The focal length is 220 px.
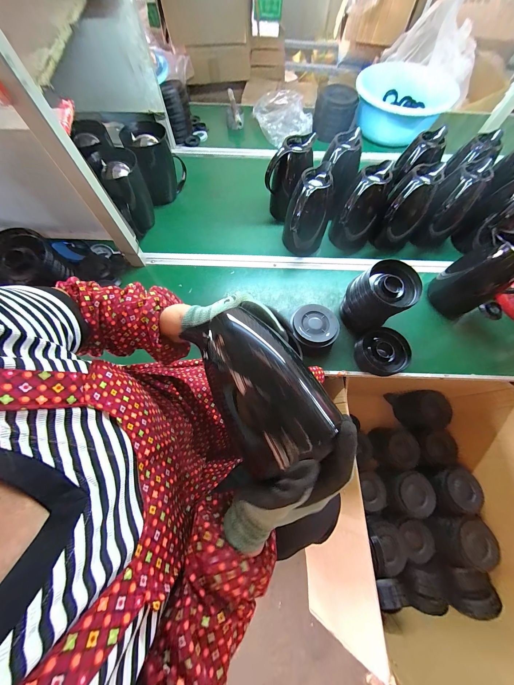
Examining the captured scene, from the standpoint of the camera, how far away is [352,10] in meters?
1.605

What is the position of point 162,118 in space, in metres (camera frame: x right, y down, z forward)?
(-0.338, -0.801, 0.798)

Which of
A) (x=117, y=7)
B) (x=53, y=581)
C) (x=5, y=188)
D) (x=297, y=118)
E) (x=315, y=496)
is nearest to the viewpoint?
(x=53, y=581)

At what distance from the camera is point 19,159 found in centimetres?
44.1

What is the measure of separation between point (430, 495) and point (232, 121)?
1.548 meters

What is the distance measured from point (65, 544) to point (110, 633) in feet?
0.240

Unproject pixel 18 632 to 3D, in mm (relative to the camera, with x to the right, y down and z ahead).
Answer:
(-143, 173, 133)

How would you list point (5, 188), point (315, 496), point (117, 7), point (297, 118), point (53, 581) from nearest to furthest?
point (53, 581), point (315, 496), point (5, 188), point (117, 7), point (297, 118)

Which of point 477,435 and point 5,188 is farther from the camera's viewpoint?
point 477,435

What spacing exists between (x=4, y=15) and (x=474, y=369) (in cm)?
151.2

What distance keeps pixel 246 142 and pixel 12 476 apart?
1.277m

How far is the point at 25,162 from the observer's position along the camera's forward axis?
44.7cm

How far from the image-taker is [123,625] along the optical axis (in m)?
0.173

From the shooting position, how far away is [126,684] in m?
0.174

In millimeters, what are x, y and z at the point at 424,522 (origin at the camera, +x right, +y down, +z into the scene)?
(540, 579, 718)

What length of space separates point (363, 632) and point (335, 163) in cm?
110.5

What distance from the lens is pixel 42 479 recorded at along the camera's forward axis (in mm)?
182

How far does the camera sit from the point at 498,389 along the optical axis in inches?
25.76

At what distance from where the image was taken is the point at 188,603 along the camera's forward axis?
8.68 inches

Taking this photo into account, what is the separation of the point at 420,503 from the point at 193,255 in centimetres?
104.2

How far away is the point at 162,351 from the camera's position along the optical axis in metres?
0.334

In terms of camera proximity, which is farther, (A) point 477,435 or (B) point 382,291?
(A) point 477,435
